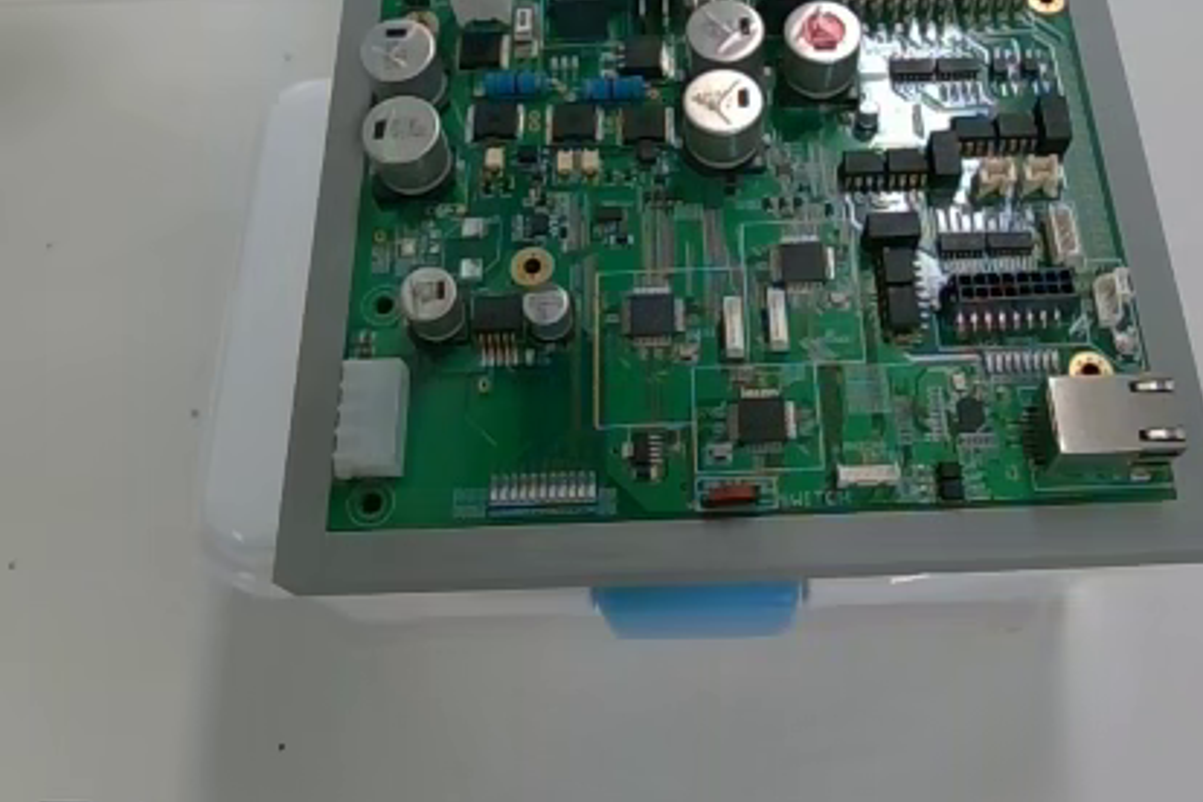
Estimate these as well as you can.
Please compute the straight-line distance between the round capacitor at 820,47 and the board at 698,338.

Estimated: 72 millimetres.

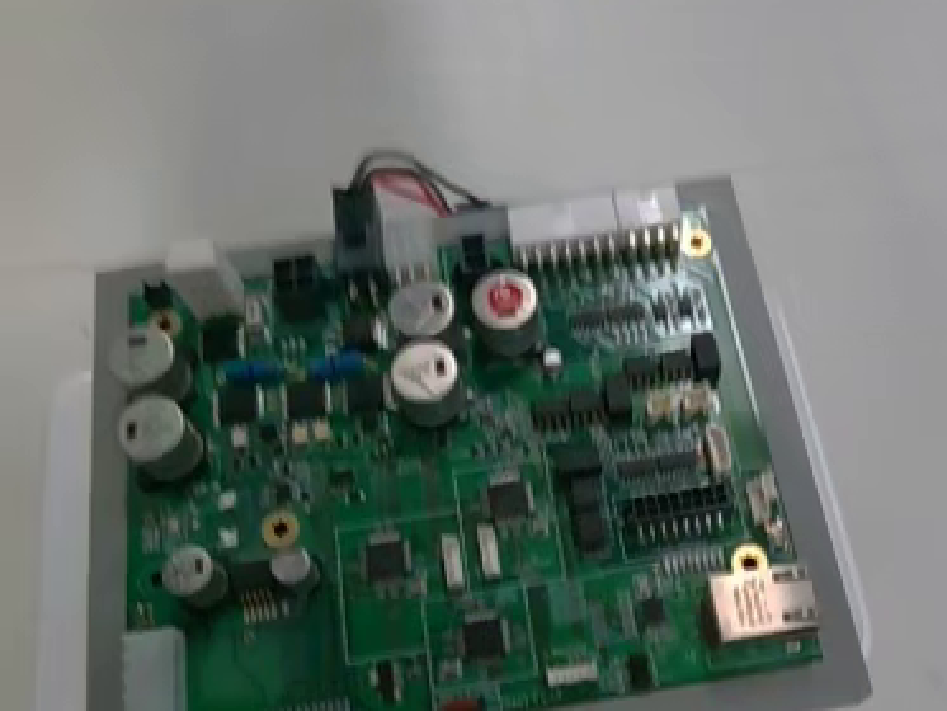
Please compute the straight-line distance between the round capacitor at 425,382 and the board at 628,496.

Estimated: 60 millimetres.

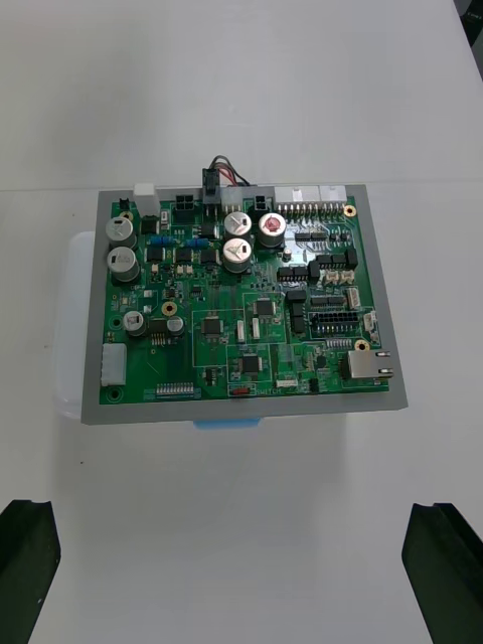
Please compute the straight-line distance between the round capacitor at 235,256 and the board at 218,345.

Estimated: 56 millimetres.

